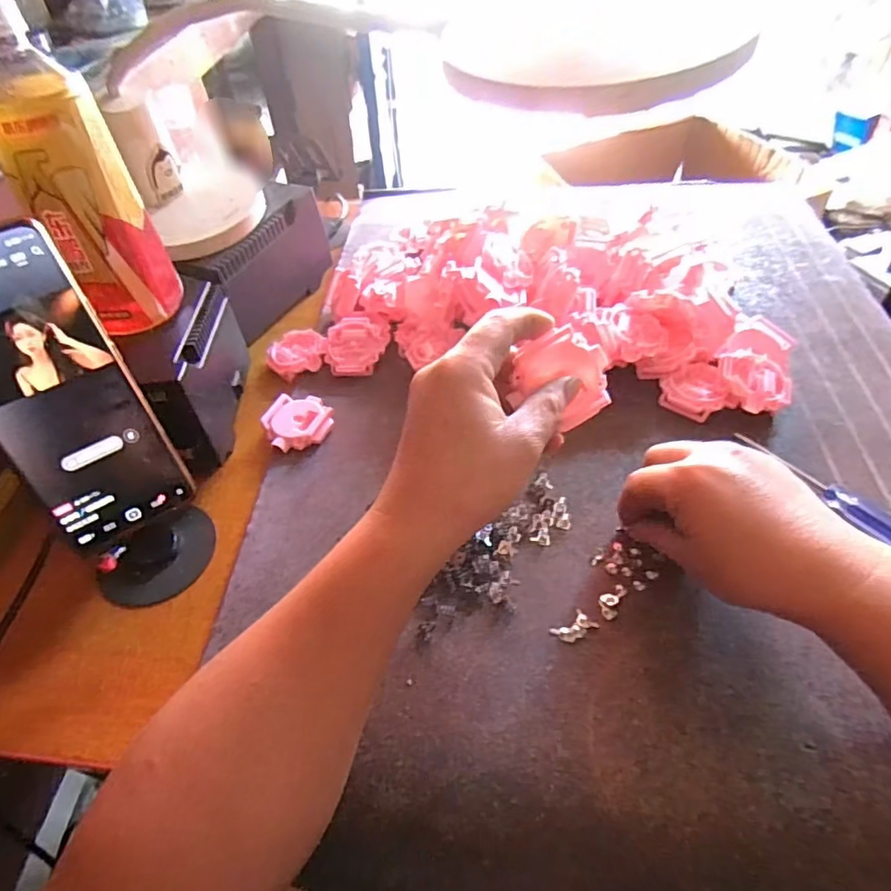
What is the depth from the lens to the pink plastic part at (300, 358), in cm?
49.2
